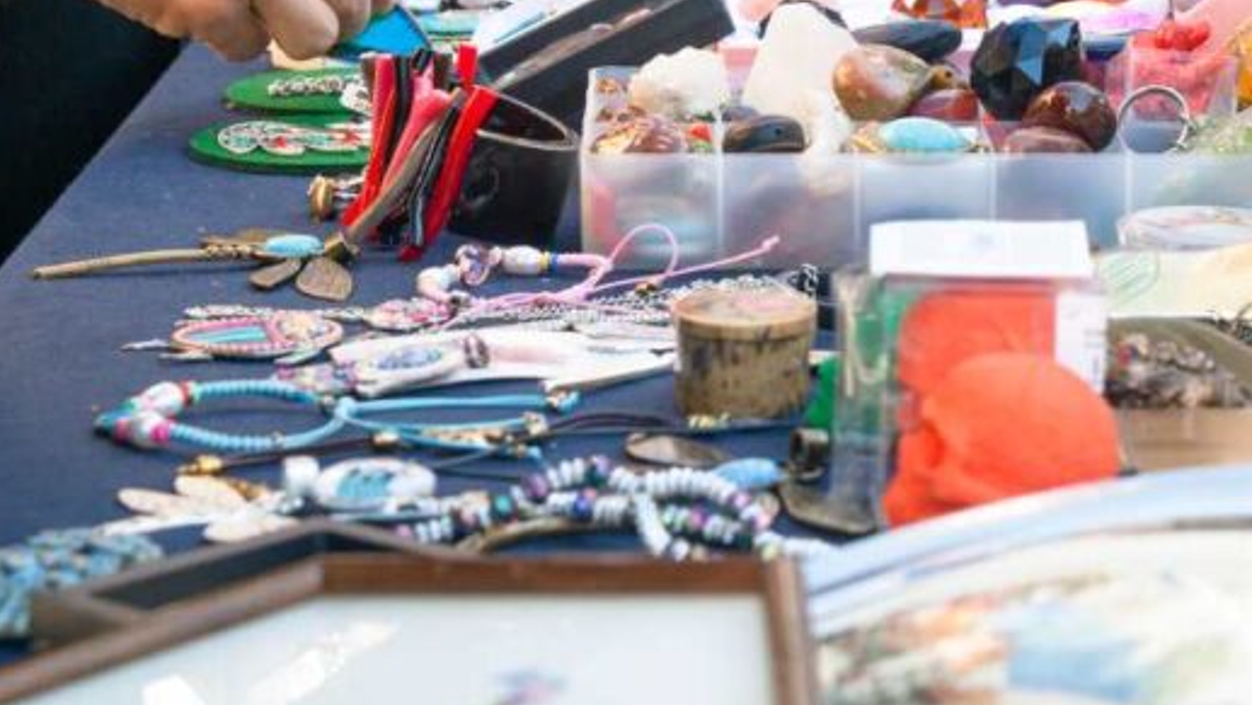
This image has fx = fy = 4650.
Checking: how far is the plastic compartment box at pixel 938,187 from my camera right now? [metres] Digits only.
1.74
How far does the beaded bracelet at pixel 335,417 extend at its longest? [metres] Digits only.
0.15
Could you tell me how far apart the beaded bracelet at pixel 335,417 and the necklace at pixel 616,502 really are? [metres] Digits only.
0.16
Compute the depth of the necklace at pixel 616,502 in camera coordinates. [metres] Digits only.
1.43
